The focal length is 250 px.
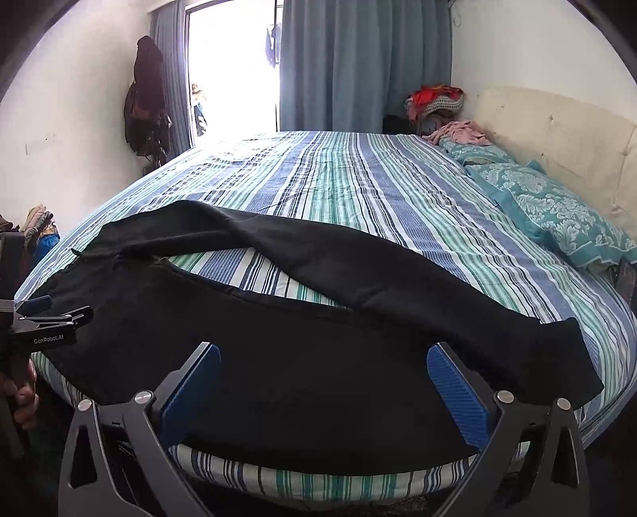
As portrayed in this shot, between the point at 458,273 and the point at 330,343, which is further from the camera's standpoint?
the point at 458,273

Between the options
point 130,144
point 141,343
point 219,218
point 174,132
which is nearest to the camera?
point 141,343

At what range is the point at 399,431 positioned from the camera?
0.524 feet

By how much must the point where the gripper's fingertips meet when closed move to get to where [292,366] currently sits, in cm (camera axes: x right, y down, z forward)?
(-2.8, 4.5, 7.6)

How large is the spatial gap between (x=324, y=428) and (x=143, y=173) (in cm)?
299.5

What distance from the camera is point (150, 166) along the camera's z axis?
2.029m

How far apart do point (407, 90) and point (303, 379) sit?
264.3 cm

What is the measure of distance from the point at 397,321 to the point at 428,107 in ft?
7.255

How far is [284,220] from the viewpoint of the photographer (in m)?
0.403

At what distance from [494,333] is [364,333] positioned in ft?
0.501

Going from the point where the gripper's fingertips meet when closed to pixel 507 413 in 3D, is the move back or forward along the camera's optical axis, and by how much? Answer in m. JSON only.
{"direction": "back", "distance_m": 0.078}

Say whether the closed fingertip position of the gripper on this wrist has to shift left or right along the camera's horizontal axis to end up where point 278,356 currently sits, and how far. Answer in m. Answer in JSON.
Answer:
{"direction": "left", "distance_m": 0.041}

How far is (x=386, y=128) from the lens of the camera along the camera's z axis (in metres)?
1.972

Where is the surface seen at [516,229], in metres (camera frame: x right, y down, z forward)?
(0.479, -0.109, 0.457)

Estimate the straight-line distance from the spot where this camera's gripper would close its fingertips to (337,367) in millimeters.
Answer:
89

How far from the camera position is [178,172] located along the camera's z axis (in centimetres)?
80.4

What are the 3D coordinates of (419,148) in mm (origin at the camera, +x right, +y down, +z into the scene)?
(530, -683, 1133)

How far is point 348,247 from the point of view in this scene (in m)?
0.351

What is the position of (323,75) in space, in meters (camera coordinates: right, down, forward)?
(0.007, -1.872, 1.761)

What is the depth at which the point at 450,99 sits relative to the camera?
1.545 m

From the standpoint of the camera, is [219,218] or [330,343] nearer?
[330,343]

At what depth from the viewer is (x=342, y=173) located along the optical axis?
28.87 inches

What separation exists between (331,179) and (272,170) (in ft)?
0.663

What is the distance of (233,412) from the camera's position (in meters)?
0.167

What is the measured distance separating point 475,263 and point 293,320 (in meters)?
0.310

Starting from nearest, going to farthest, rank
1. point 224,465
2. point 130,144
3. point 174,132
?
point 224,465, point 130,144, point 174,132

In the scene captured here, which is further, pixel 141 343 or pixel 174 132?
pixel 174 132
